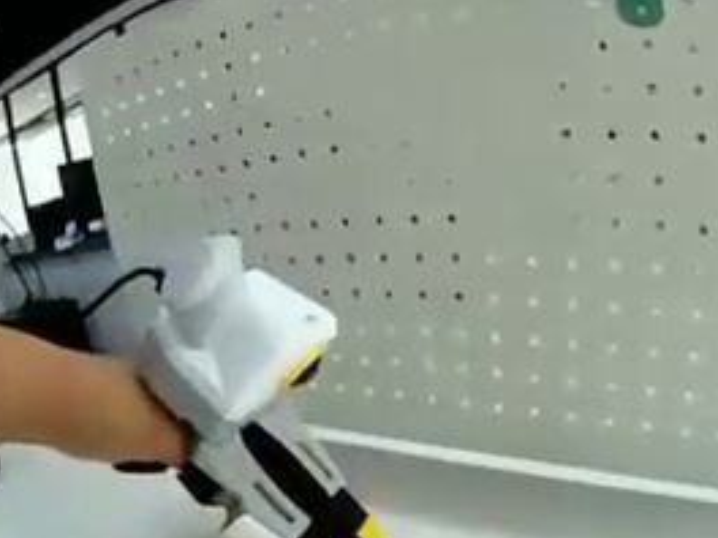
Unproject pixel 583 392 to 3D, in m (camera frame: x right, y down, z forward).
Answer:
(0.145, 0.074, 0.346)

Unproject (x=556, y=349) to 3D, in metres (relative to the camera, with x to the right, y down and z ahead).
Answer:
(0.125, 0.047, 0.348)

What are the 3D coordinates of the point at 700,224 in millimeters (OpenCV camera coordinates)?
(190, -35, 284)

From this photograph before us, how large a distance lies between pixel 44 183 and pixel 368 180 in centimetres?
593.9

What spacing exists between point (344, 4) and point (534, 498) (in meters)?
0.350

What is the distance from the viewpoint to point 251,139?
0.419m

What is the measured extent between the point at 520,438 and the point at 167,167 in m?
0.355

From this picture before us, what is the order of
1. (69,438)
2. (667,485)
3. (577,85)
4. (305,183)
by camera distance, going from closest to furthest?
(69,438) < (577,85) < (667,485) < (305,183)

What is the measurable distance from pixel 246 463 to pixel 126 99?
1.193 ft

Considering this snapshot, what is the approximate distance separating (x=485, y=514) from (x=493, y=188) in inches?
8.10

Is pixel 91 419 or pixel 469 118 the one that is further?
pixel 469 118

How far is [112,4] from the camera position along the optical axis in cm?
421.5

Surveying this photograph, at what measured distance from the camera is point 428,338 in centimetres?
39.2

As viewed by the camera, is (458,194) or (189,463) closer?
(189,463)

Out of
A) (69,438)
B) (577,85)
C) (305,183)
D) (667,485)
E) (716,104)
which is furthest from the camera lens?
(305,183)

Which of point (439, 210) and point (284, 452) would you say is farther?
point (439, 210)

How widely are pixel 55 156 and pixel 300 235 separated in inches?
223.58

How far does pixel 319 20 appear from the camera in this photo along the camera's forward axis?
1.197 feet

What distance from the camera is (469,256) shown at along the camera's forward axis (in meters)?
0.362

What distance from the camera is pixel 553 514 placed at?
328 millimetres

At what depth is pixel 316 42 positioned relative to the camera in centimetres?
37.2

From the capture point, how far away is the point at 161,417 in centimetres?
25.3

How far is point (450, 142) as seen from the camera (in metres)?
0.348
